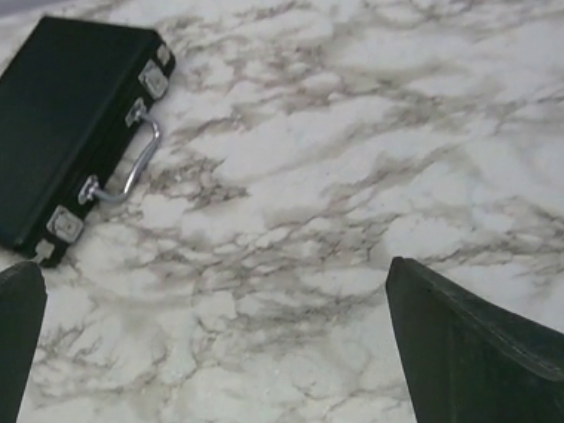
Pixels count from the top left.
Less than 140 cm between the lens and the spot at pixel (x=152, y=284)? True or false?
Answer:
True
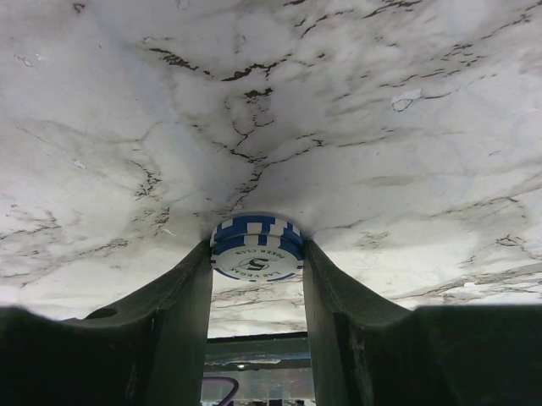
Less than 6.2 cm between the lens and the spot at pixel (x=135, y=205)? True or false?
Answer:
False
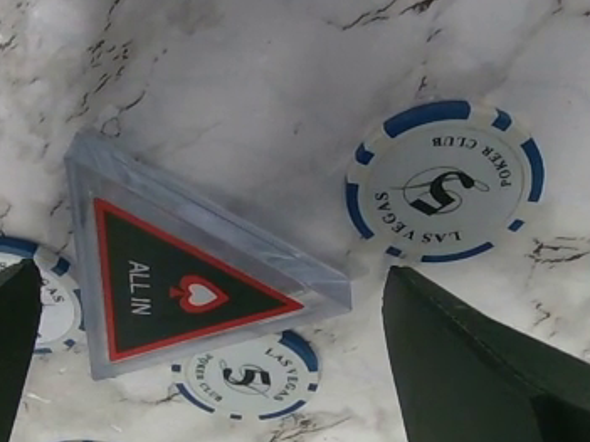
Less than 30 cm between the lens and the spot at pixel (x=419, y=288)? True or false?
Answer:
True
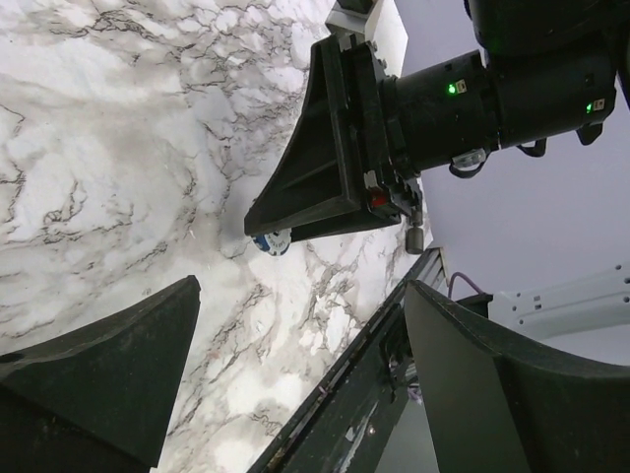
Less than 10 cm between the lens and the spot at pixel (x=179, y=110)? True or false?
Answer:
False
